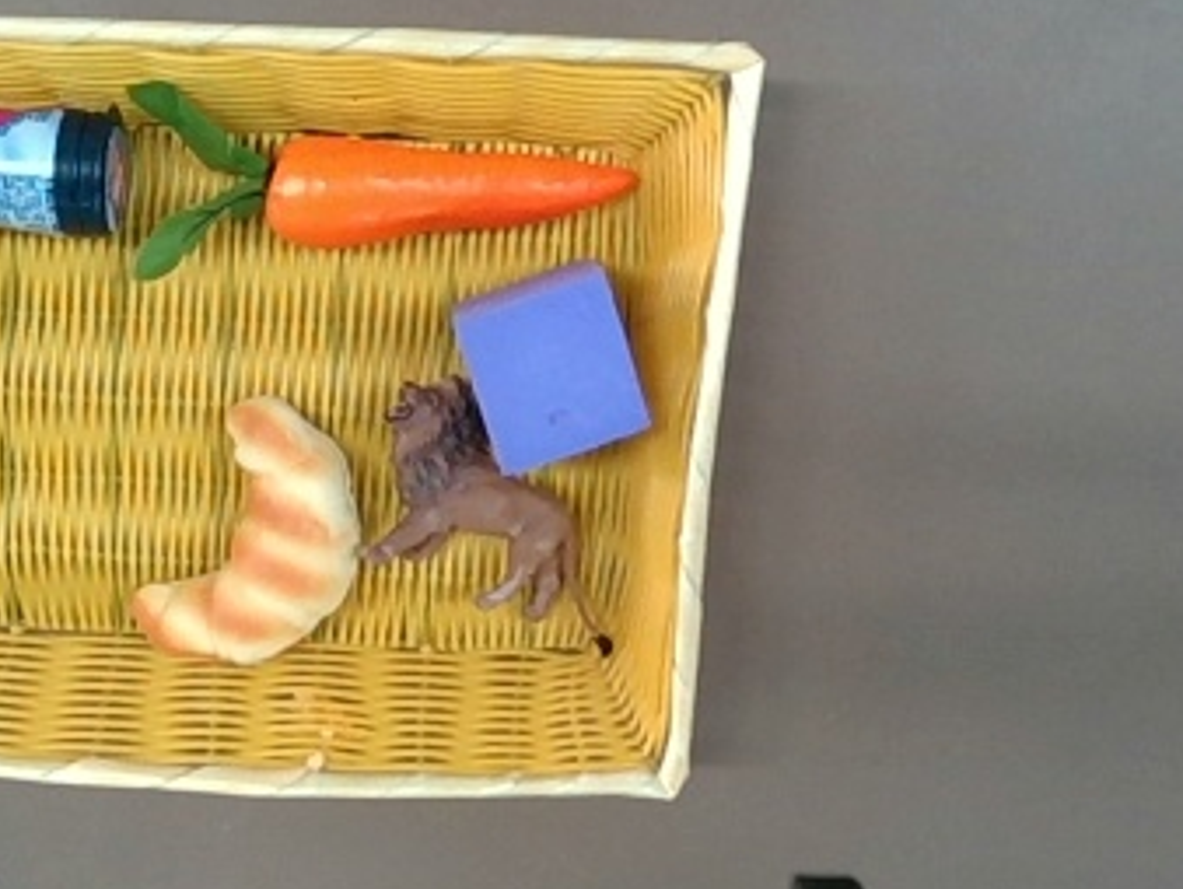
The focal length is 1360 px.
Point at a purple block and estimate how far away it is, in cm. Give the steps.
Position in the image: (544, 337)
Edges: (523, 280), (580, 453)
Apparent span = √((580 - 523)² + (453 - 280)²) = 182 px
Actual span ≈ 6.7 cm
Depth = focal length · actual span / apparent span = 1360 · 6.7 / 182 = 50.1 cm
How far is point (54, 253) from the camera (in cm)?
55.0
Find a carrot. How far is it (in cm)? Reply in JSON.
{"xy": [334, 194], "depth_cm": 51.2}
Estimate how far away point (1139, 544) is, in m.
0.583
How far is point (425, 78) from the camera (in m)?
0.490
